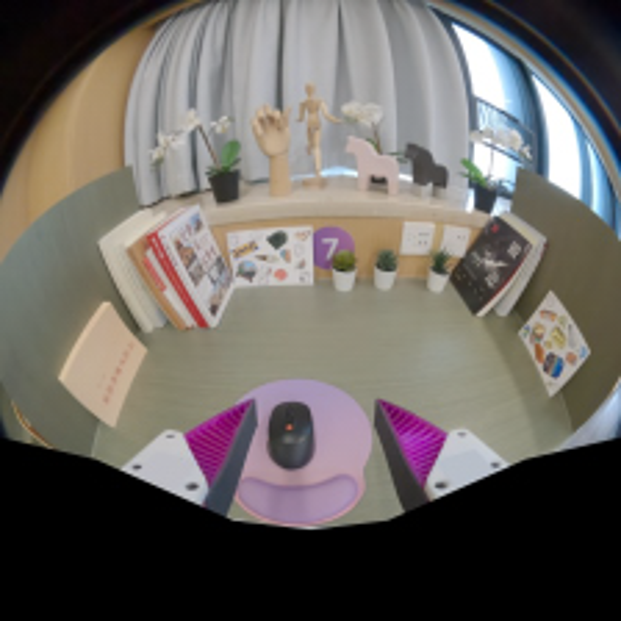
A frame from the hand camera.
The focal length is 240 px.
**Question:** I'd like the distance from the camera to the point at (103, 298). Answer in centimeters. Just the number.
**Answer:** 37.6

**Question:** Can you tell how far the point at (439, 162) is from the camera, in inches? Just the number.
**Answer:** 28.1

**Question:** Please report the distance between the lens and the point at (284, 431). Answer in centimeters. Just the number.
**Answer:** 29.6

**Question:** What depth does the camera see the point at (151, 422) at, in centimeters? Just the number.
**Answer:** 33.0

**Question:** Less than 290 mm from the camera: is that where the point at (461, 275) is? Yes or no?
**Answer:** no

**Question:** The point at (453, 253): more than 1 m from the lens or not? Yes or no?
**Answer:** no

